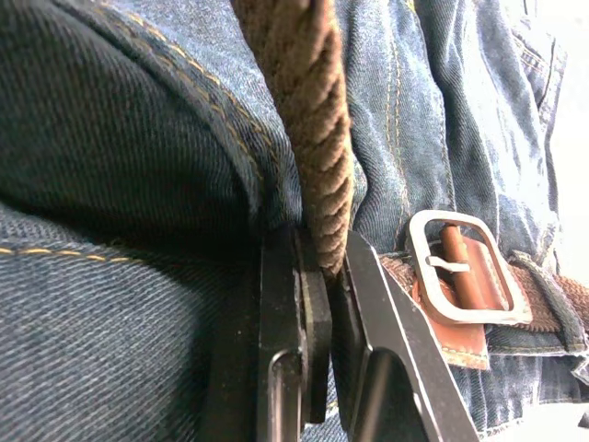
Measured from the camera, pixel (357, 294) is 2.5 inches away.
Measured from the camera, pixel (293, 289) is 2.5 inches away.
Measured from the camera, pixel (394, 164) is 4.9 inches away.
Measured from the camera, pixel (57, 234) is 2.7 inches away.
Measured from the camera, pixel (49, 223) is 2.8 inches away.
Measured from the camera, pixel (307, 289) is 2.6 inches away.
